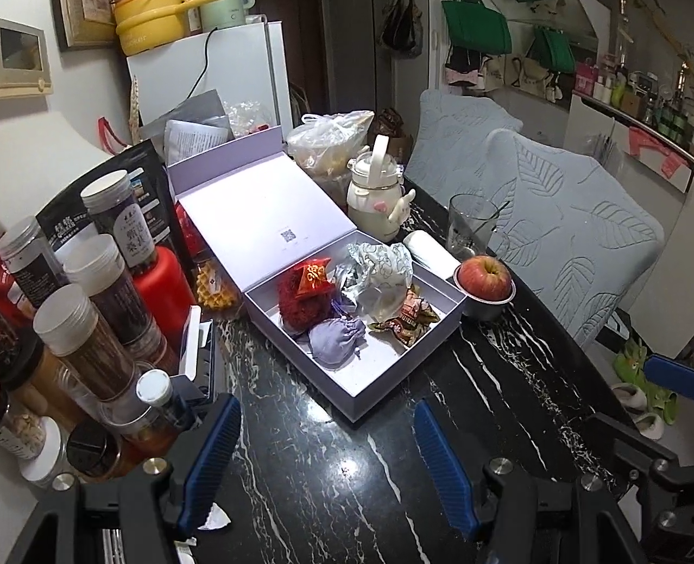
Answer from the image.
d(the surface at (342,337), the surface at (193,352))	184 millimeters
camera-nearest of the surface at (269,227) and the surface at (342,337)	the surface at (342,337)
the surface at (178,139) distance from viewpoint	575 millimeters
